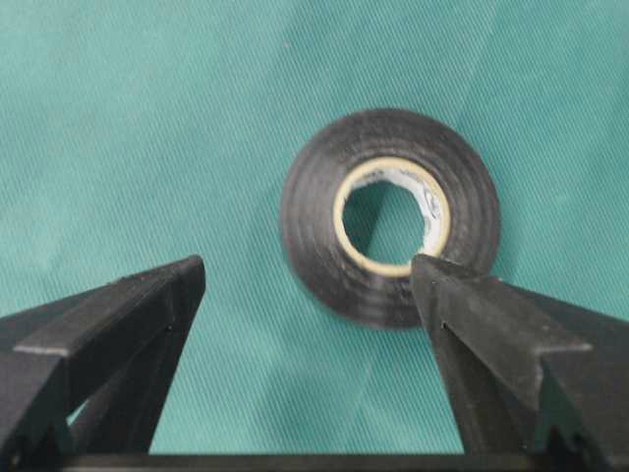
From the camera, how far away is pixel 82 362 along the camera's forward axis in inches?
3.65

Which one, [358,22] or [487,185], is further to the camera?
[358,22]

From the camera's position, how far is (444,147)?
20.1 centimetres

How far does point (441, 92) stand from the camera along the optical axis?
22.4 centimetres

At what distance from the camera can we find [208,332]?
0.204 metres

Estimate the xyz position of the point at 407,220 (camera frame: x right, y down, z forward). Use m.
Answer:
(0.033, -0.008, 0.215)

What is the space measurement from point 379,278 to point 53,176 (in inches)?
4.33

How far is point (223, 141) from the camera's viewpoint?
214 mm

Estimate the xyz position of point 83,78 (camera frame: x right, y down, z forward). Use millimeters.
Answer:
(-76, -56, 212)

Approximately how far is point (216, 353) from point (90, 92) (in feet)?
0.314

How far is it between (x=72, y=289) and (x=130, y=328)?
0.335ft

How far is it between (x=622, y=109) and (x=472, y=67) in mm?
57

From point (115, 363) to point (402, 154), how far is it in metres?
0.122

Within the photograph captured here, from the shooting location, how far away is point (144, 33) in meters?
0.217

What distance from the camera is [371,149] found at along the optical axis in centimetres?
19.8

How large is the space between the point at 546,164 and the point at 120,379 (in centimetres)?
16.4

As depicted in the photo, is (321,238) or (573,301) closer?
(321,238)

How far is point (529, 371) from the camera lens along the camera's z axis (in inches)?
3.47

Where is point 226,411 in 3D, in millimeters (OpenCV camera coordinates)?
(-26, 52, 201)

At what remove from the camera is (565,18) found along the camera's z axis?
23.2 centimetres
